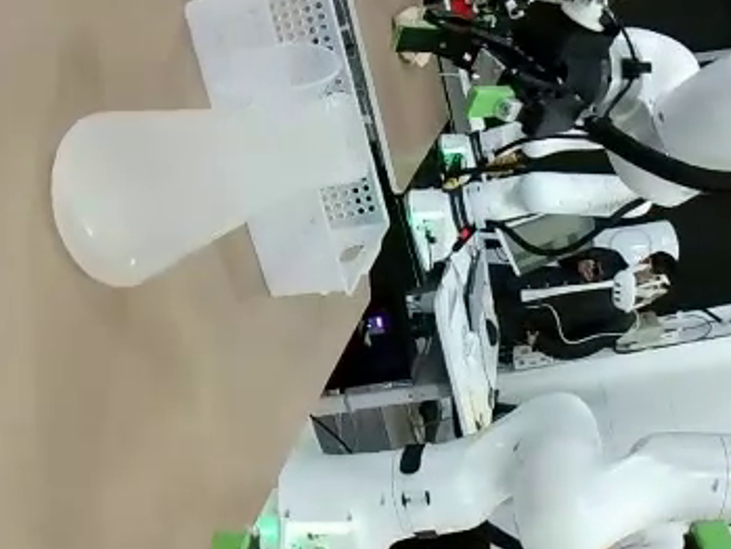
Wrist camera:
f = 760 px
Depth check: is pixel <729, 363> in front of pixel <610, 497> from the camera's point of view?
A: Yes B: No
B

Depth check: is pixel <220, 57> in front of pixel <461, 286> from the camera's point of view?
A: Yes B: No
A

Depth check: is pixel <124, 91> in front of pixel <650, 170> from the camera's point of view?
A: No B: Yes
B

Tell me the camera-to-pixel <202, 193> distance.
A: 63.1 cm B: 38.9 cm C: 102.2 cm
B

